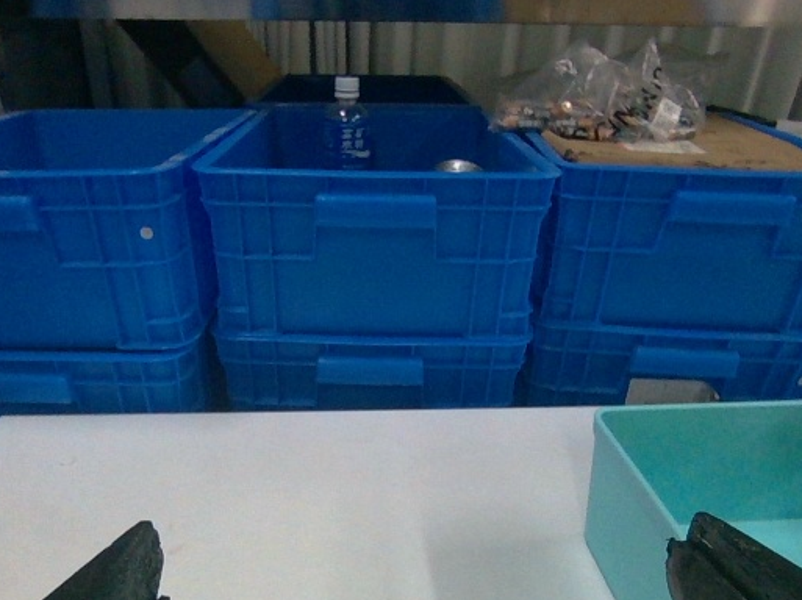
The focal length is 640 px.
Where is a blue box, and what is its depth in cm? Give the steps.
Pixel: (402, 247)
Edges: (211, 219), (539, 222)
Span in the image = √((539 − 211)² + (222 − 219)²) = 328 px
Actual span ≈ 28.9 cm
Depth = focal length × actual span / span in the image = 640 × 28.9 / 328 = 56.4 cm
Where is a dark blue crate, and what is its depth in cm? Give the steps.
Pixel: (648, 246)
Edges: (681, 327), (694, 169)
Span in the image = √((694 − 681)² + (327 − 169)²) = 159 px
Actual span ≈ 15.7 cm
Depth = focal length × actual span / span in the image = 640 × 15.7 / 159 = 63.2 cm
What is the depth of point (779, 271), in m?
0.607
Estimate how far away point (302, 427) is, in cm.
57.0
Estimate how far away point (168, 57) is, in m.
1.254
